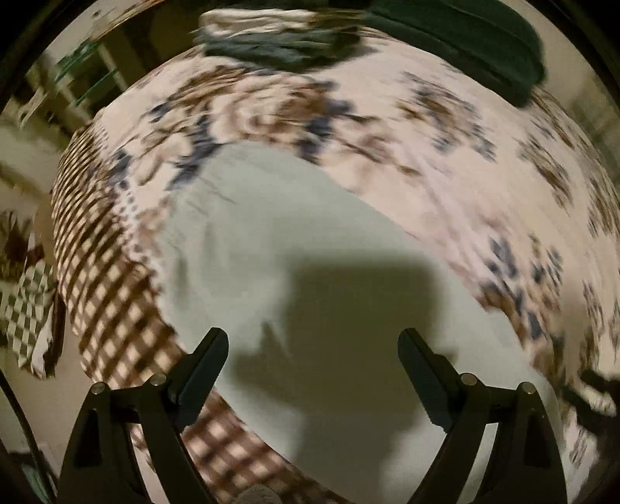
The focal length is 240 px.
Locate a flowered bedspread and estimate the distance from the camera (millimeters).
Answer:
(446,147), 272 millimeters

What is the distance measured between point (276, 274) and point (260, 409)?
0.13m

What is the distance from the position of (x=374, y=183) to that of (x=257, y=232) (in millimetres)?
140

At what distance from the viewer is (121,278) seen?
0.21 meters

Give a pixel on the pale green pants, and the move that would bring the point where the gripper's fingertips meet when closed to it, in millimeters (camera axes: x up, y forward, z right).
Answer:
(310, 271), offset (26, 86, -2)

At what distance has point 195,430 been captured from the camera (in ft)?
0.55

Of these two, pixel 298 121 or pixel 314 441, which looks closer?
pixel 314 441

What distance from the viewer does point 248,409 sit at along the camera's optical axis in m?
0.18

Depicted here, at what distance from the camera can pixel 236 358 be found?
192 mm

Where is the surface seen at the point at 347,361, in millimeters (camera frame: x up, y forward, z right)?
(-87, 193, 31)

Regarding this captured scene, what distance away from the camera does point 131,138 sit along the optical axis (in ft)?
0.90

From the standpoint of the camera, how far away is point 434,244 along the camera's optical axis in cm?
23.3

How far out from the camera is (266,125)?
27.0cm

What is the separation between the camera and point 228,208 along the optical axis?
0.771 feet

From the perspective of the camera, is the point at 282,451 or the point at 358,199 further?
the point at 358,199

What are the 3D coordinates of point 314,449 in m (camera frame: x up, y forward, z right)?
(-0.173, 0.167, 0.002)

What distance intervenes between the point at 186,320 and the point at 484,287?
12.92 inches

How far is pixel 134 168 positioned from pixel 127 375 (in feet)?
0.94
